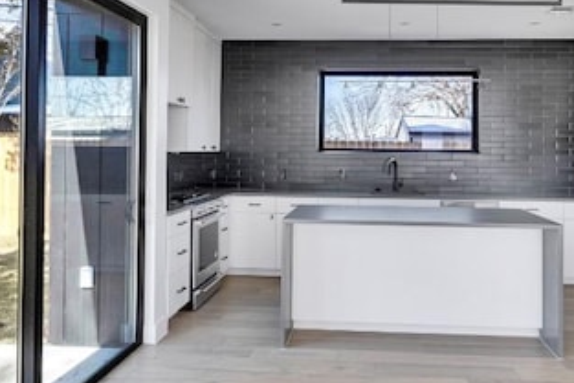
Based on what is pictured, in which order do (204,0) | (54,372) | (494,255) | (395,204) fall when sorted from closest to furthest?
(54,372) → (494,255) → (204,0) → (395,204)

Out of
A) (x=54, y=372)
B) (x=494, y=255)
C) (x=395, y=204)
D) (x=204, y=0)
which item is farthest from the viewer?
(x=395, y=204)

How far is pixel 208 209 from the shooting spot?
508cm

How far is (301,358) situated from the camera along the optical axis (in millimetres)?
3647

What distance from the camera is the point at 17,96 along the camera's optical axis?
2549 millimetres

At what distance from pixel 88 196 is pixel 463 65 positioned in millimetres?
4226

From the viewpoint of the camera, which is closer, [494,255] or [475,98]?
[494,255]

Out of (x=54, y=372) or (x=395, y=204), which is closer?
(x=54, y=372)

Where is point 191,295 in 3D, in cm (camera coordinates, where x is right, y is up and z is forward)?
(-77, -84, 475)

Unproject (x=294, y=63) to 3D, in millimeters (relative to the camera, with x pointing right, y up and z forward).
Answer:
(96, 1451, 6169)

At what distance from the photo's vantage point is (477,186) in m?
5.98

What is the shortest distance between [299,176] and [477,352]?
3095 mm

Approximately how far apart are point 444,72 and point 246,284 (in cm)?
307

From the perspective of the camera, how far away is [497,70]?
581cm

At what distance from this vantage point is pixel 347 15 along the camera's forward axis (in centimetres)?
497

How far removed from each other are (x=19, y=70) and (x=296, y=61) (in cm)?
394

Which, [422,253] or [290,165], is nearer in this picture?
[422,253]

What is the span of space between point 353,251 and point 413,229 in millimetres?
453

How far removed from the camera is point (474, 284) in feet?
12.7

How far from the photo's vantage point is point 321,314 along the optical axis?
13.2ft

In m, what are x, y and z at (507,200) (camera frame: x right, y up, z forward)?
(2.19, -0.09, 5.39)

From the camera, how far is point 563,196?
17.9 ft

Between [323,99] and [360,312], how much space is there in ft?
9.52
